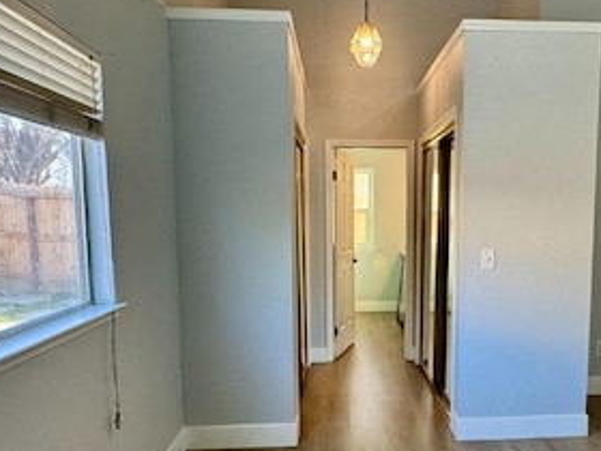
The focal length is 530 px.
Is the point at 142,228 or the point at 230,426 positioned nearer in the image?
the point at 142,228

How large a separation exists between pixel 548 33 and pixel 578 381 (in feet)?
6.74

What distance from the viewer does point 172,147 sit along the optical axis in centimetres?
300

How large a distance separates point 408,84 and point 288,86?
7.26 ft

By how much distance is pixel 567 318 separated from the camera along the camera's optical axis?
2920mm

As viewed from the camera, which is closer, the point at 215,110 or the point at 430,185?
the point at 215,110

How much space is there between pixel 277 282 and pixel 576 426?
2.02 m

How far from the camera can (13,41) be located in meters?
1.63

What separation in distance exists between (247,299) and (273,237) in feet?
1.25

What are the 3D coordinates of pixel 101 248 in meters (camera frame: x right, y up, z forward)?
(-0.74, -0.11, 2.20)

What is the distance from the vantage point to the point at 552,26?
2890 millimetres

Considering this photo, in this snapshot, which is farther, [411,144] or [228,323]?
[411,144]

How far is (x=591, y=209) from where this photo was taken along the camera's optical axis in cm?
289

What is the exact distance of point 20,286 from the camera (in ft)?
5.74

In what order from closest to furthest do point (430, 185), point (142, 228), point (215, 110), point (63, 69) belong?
point (63, 69) → point (142, 228) → point (215, 110) → point (430, 185)

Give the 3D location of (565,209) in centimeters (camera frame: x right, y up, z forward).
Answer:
(158, 9, 290)

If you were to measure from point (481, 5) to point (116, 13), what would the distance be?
3577 millimetres

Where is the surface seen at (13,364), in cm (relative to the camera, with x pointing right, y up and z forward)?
(-73, -38, 150)

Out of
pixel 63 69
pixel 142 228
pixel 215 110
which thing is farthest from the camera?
pixel 215 110

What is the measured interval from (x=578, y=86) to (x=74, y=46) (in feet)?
8.25

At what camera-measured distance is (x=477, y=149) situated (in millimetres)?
2952

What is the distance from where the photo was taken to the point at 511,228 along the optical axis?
2942 millimetres

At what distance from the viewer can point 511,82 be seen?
2918 mm
